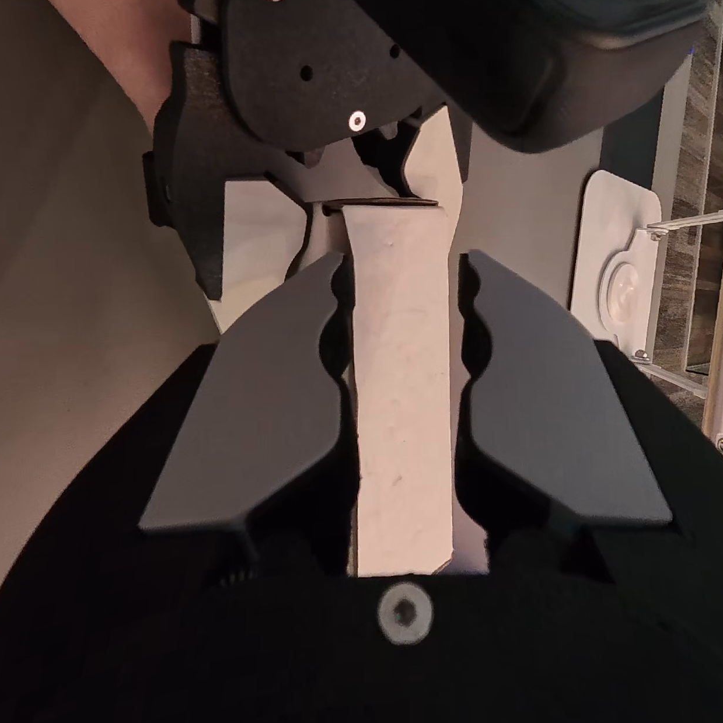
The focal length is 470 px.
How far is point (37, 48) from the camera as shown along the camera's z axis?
0.578 ft

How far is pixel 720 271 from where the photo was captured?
98.60 inches

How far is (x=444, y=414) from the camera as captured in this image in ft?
0.611

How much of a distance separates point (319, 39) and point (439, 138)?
6.6 cm

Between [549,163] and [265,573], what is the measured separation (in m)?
0.388

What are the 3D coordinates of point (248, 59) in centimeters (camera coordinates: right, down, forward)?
(-2.6, -7.2, 10.5)

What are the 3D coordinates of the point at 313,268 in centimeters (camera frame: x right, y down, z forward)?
(-1.1, -2.5, 11.9)

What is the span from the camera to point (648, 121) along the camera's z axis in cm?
43.0

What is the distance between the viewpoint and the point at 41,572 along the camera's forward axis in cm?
6.8

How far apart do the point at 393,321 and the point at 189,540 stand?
0.105 meters

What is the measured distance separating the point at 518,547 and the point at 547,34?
0.066 m

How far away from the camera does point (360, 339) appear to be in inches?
6.10

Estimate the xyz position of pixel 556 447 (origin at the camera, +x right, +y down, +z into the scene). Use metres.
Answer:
(0.031, 0.013, 0.073)

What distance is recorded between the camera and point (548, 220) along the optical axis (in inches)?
14.61

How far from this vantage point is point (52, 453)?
0.219 meters

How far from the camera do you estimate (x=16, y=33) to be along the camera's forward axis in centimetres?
17.2
